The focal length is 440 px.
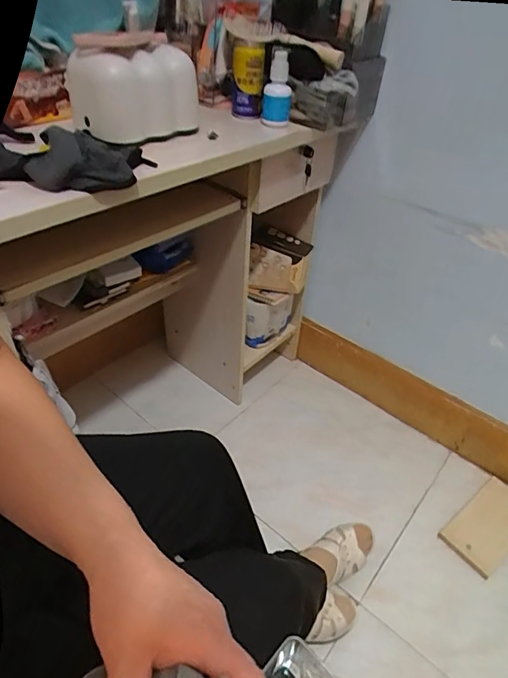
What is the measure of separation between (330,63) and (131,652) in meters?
0.854

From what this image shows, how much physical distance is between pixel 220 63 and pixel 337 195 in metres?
0.389

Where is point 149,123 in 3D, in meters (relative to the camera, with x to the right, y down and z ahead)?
(-0.162, -0.335, 0.683)

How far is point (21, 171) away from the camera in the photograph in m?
0.546

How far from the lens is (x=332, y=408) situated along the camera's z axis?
1.270m

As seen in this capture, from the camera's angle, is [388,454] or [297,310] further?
[297,310]

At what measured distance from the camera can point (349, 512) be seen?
41.21 inches

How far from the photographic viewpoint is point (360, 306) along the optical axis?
49.48 inches

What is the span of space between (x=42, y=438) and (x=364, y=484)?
929mm

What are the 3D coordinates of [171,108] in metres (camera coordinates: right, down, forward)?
(-0.137, -0.381, 0.728)

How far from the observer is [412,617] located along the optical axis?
878 mm

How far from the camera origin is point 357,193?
40.56 inches

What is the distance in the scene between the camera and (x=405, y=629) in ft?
2.828

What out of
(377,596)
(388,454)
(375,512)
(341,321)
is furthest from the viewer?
(341,321)

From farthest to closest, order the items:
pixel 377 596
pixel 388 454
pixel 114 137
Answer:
pixel 388 454 > pixel 377 596 > pixel 114 137

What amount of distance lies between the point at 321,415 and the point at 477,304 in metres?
0.501

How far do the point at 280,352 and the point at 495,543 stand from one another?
29.31 inches

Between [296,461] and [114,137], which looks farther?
[296,461]

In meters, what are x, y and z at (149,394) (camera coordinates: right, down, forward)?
(-0.301, 0.159, 1.266)

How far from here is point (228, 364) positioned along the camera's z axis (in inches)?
47.32

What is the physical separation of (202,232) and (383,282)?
0.502 m

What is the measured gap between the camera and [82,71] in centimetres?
64.7
